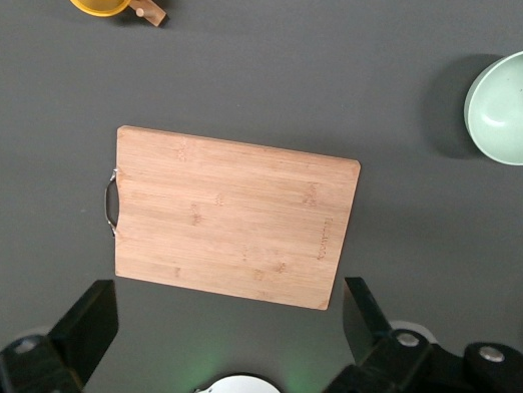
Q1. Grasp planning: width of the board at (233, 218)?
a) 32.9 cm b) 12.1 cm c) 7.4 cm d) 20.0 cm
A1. a

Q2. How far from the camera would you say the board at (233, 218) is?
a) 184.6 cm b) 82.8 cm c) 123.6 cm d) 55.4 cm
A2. d

